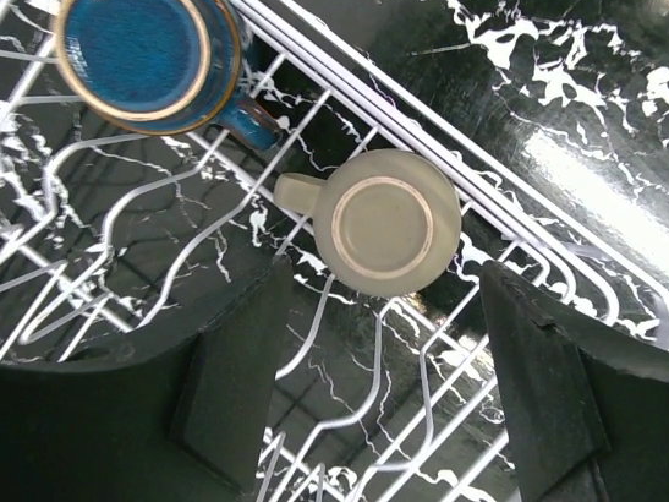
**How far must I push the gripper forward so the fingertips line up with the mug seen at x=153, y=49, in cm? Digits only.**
6

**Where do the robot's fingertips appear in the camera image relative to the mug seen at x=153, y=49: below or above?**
Below

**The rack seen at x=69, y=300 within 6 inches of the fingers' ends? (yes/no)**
No

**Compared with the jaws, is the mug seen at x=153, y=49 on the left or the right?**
left

